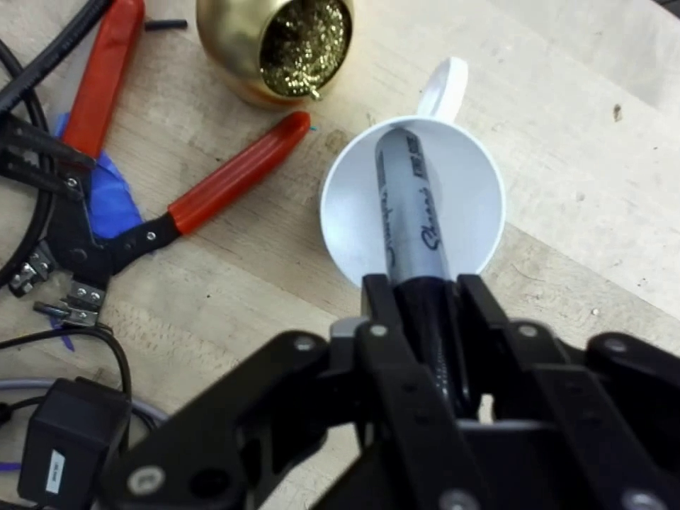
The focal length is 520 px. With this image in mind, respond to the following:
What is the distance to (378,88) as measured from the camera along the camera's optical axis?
27.0 centimetres

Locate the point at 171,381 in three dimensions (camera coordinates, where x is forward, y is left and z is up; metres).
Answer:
(0.292, 0.095, -0.071)

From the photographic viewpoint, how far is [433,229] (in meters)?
0.179

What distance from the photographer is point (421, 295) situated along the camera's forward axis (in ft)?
0.514

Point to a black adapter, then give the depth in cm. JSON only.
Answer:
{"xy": [76, 433], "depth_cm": 23.9}

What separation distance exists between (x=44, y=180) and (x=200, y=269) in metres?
0.086

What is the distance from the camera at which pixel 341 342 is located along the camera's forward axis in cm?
13.1

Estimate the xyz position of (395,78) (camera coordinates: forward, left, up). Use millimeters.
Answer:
(270, -29, 92)

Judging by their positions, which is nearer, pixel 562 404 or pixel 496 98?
pixel 562 404

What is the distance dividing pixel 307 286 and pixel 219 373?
0.071 m

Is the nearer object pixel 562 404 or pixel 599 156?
pixel 562 404

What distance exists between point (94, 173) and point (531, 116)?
0.230 metres

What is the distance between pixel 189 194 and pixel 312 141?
69 mm

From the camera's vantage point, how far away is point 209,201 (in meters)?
0.261

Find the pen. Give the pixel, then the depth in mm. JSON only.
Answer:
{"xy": [414, 213], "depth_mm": 182}

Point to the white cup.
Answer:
(341,206)

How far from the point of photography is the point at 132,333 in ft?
0.932

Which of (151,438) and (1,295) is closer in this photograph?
(151,438)

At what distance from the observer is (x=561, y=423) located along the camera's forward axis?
0.089m

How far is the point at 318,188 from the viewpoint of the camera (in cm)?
27.8
